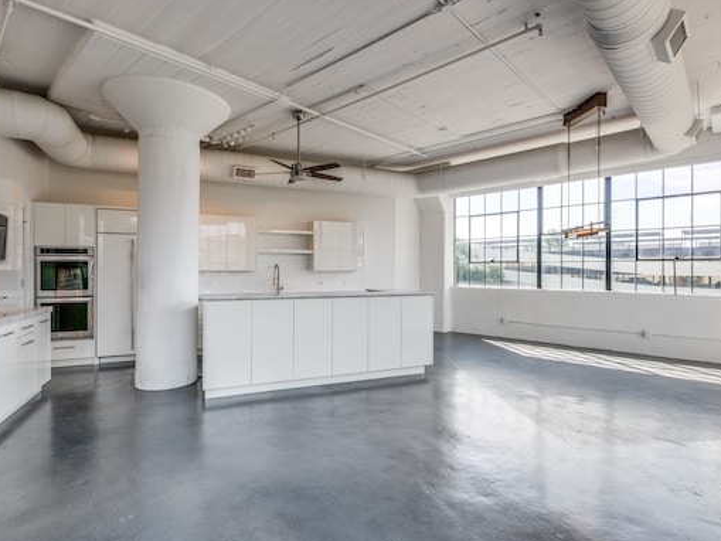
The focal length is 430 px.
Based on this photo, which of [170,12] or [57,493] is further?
[170,12]

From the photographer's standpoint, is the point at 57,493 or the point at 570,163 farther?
the point at 570,163

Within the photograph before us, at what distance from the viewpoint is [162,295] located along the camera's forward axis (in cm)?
494

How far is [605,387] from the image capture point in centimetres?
500

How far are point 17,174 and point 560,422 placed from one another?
671 centimetres

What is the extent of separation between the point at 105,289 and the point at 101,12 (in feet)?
12.0

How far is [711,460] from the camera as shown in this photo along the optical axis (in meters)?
3.06

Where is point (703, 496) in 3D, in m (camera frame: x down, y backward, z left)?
(1.38, -2.57, -2.09)

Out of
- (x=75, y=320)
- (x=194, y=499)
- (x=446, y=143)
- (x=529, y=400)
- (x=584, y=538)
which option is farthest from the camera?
(x=446, y=143)

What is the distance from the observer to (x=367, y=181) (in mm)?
7908

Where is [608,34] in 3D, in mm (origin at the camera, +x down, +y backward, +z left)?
(-1569, -2843, -1651)

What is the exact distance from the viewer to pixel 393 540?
216cm

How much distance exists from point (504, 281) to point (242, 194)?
5.51 m

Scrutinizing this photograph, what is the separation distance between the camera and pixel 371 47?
3.96m

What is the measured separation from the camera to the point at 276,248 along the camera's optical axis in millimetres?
7897

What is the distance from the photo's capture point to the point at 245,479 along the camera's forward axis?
2.80 meters

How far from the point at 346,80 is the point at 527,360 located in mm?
4738

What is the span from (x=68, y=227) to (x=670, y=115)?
283 inches

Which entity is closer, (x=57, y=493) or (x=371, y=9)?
(x=57, y=493)

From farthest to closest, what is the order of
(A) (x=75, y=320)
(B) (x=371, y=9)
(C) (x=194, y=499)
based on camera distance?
1. (A) (x=75, y=320)
2. (B) (x=371, y=9)
3. (C) (x=194, y=499)

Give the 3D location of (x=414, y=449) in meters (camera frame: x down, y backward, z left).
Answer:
(1.37, -3.27, -0.41)

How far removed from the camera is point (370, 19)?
3519 mm

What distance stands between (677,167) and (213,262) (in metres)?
7.52
